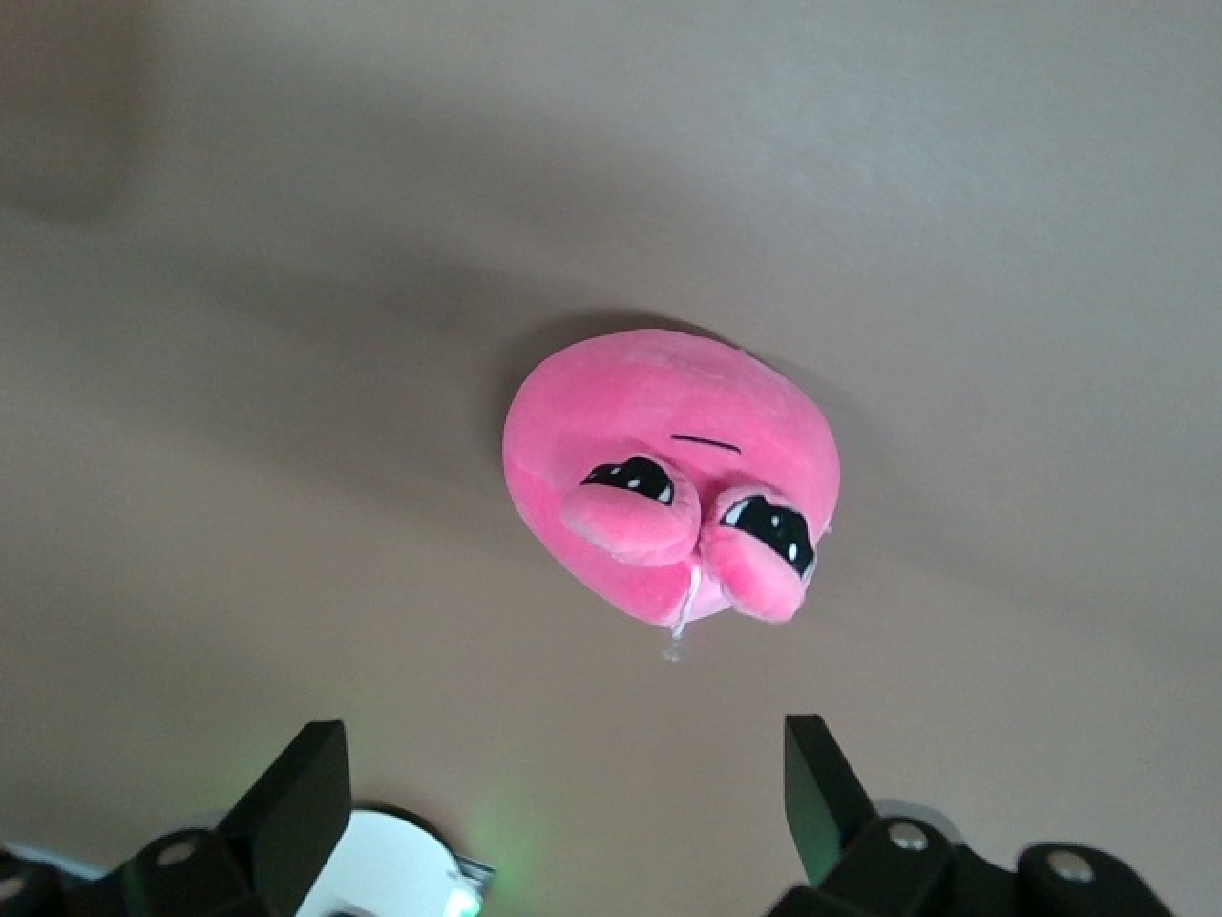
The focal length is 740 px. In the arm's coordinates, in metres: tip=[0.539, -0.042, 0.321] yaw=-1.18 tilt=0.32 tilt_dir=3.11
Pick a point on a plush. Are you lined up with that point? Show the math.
Plush: pixel (673, 469)
Going straight down, the gripper lands at: (644, 419)
Error right in the image ≈ 0.015 m
Error up in the image ≈ -0.015 m
Image right, in the arm's axes = (cos(yaw), sin(yaw)) = (cos(-1.18), sin(-1.18)) = (0.381, -0.925)
Image up, in the arm's axes = (-sin(yaw), cos(yaw)) = (0.925, 0.381)
Move = error right × image right + error up × image up = 0.015 × (0.381, -0.925) + (-0.015) × (0.925, 0.381) = (-0.008, -0.020) m
Goal = tip + move = (0.539, -0.042) + (-0.008, -0.020) = (0.531, -0.062) m
Length of the move = √((-0.008)² + (-0.020)²) = 0.022 m
Lined up (within 0.02 m)? 0.022 ≥ 0.02, so no
